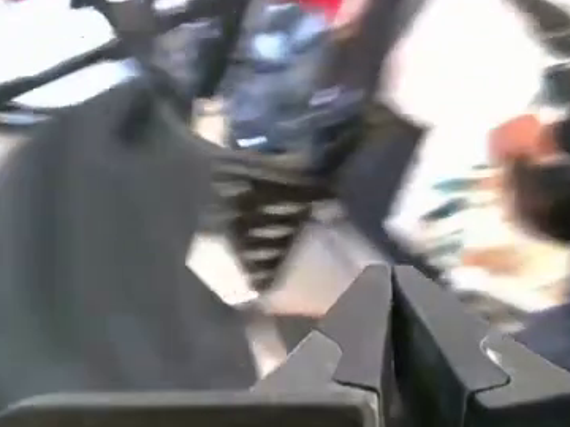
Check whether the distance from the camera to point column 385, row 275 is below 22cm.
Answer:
Yes
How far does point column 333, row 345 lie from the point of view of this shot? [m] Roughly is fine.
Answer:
I'd estimate 0.07m.
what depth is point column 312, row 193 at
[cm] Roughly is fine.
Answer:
Approximately 81cm.
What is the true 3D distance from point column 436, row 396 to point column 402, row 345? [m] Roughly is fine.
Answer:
I'd say 0.02m.
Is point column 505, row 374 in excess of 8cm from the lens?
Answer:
No
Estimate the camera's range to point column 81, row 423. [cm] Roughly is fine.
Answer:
The camera is 4cm from point column 81, row 423.
